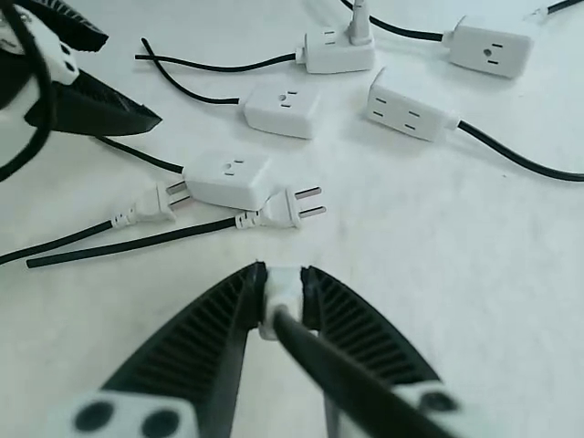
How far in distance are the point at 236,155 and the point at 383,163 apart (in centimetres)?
8.6

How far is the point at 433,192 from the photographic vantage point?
230 millimetres

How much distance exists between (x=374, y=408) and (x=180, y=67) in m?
0.294

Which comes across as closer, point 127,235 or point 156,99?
point 127,235

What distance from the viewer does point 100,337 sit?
0.217 meters

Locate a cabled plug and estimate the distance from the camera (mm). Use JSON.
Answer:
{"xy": [151, 206], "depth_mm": 249}

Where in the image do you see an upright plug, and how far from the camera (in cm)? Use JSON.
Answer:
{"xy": [358, 18], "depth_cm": 25.0}

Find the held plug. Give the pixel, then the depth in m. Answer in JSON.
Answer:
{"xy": [284, 290], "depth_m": 0.120}

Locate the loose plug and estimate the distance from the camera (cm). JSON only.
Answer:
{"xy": [281, 213], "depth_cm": 23.1}

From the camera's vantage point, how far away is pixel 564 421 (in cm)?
17.0

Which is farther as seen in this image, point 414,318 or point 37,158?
point 37,158

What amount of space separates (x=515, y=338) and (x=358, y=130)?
142 millimetres

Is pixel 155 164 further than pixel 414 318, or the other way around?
pixel 155 164

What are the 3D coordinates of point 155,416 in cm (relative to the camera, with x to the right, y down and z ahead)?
(-2.2, 3.5, 7.1)

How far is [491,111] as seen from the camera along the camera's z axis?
250mm

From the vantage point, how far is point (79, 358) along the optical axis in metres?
0.213

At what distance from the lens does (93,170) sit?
0.899 feet

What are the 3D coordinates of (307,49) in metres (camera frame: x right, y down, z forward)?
(0.014, -0.104, 0.265)

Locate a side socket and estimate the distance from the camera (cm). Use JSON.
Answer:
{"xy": [411, 111], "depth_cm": 24.2}

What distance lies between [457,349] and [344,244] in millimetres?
73

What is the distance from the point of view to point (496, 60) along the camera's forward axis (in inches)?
9.83

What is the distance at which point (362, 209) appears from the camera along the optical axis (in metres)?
0.232
